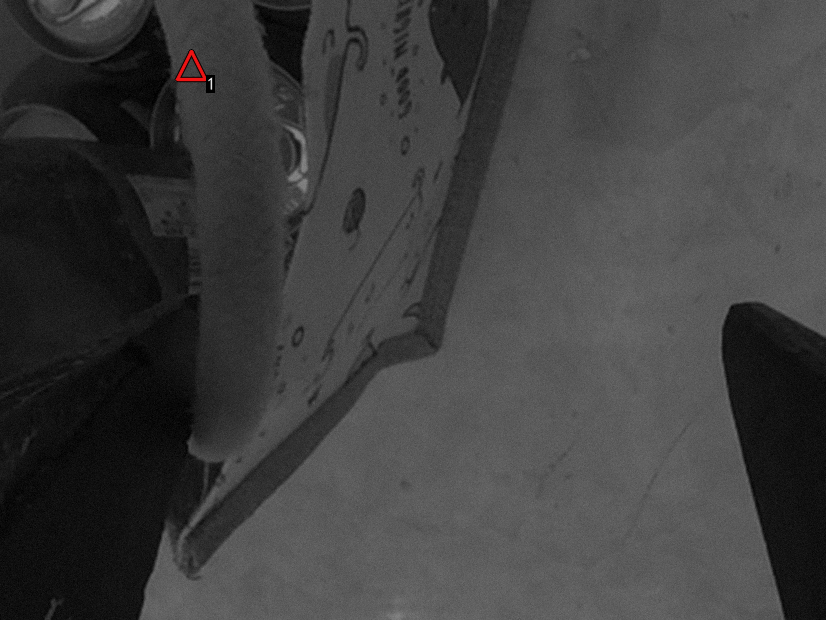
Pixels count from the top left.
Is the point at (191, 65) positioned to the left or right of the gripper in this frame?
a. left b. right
a.
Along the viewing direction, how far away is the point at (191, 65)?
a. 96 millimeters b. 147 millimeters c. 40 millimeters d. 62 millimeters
a.
